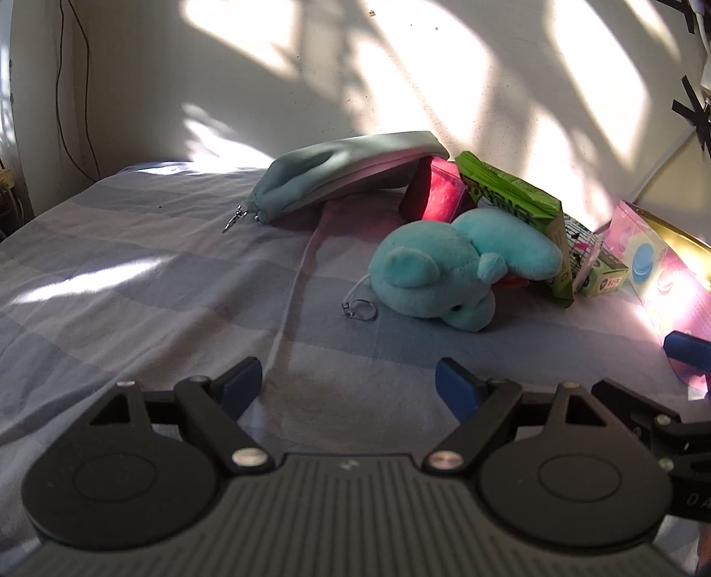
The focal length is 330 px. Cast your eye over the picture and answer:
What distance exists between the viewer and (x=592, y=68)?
266 millimetres

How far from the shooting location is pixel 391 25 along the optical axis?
301 millimetres

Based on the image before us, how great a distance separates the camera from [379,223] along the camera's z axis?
31.1 centimetres

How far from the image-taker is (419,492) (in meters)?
0.051

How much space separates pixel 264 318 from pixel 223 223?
0.451 ft

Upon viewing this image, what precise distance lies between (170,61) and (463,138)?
43.0 centimetres

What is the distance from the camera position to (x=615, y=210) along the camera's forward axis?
37.1 cm

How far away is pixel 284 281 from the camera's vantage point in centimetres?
22.3

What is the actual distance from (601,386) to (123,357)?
254mm

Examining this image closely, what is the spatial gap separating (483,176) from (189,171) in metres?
0.389

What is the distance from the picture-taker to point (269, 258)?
244 mm

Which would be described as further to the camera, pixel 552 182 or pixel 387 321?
pixel 552 182

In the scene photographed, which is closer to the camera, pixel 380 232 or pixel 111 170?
pixel 380 232

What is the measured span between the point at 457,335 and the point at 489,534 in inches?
6.47

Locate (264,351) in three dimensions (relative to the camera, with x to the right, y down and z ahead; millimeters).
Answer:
(-44, 35, 173)

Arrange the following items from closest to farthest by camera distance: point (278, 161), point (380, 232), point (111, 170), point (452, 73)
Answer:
1. point (278, 161)
2. point (380, 232)
3. point (452, 73)
4. point (111, 170)

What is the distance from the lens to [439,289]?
0.540 ft

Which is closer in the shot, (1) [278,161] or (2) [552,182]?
(1) [278,161]

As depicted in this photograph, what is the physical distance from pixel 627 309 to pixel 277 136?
18.37 inches

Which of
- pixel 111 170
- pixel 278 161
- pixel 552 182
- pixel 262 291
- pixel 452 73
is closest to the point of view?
pixel 262 291

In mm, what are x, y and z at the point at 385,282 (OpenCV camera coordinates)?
(20, -2, 172)

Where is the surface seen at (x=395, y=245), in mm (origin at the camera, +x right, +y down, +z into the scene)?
(26, -21, 172)

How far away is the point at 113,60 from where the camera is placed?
13.48 inches
